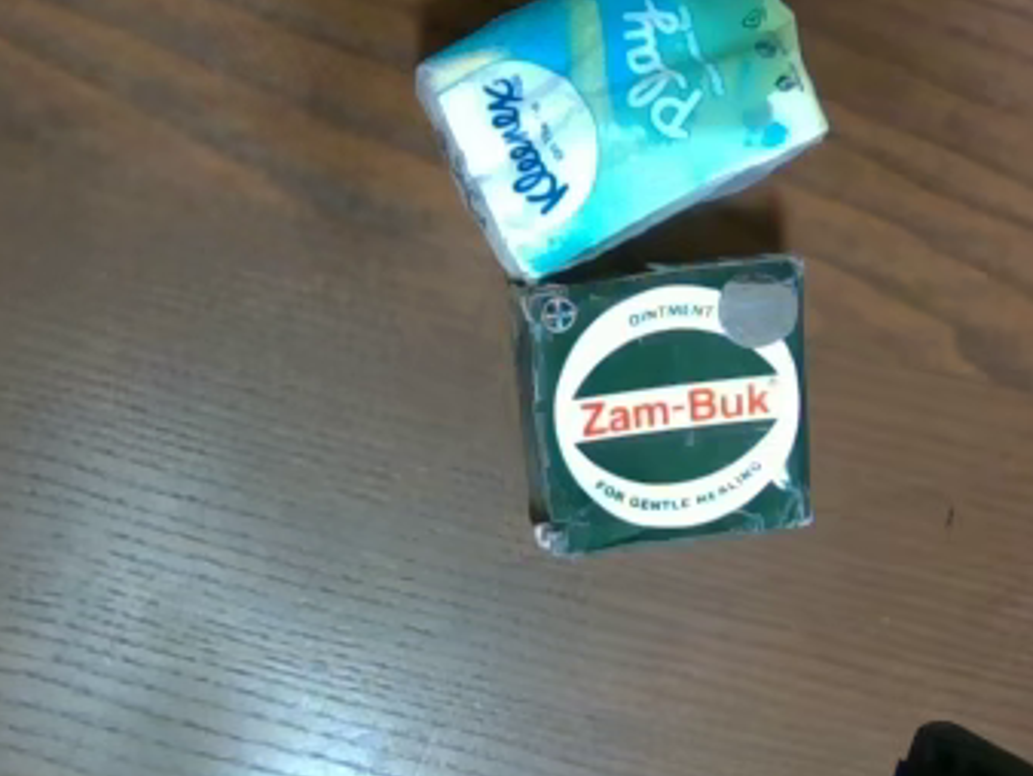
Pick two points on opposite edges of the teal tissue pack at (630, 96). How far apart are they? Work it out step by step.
Real size ≈ 7.6 cm
Opposite edges: (460, 176), (792, 21)
Size in the image = √((792 − 460)² + (176 − 21)²) = 366 px
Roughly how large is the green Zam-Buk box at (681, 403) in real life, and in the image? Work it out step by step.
Real size ≈ 6.3 cm
Opposite edges: (525, 423), (804, 389)
Size in the image = √((804 − 525)² + (423 − 389)²) = 281 px
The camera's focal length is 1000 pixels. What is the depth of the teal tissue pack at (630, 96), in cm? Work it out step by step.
Distance from the camera = focal length × real size ÷ size in the image = 1000 × 7.6 ÷ 366 = 20.8 cm
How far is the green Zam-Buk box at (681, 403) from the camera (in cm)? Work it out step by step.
Distance from the camera = focal length × real size ÷ size in the image = 1000 × 6.3 ÷ 281 = 22.4 cm
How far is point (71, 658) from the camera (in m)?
0.256
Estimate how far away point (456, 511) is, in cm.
25.2
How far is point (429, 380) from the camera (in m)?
0.245
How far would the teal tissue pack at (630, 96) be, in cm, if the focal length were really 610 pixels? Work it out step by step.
Distance from the camera = focal length × real size ÷ size in the image = 610 × 7.6 ÷ 366 = 12.7 cm
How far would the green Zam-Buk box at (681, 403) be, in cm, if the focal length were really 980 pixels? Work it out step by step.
Distance from the camera = focal length × real size ÷ size in the image = 980 × 6.3 ÷ 281 = 22.0 cm
